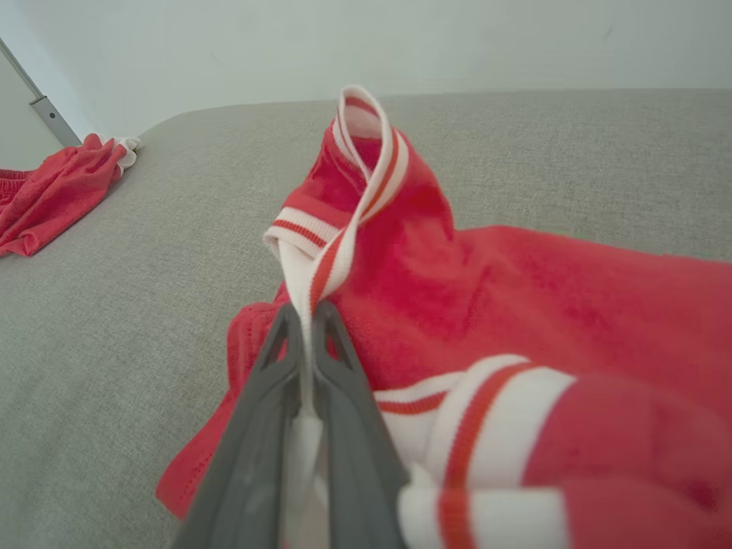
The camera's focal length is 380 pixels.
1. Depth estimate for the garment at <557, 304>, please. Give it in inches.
About 6.1 inches.
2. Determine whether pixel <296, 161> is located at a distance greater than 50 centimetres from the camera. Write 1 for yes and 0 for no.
0
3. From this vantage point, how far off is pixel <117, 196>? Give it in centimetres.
It's roughly 36.5 centimetres from the lens.
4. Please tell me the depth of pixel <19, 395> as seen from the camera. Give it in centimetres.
22.2 centimetres.
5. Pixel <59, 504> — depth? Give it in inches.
Close to 6.6 inches.
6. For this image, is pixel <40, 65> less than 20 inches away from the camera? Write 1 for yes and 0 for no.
0
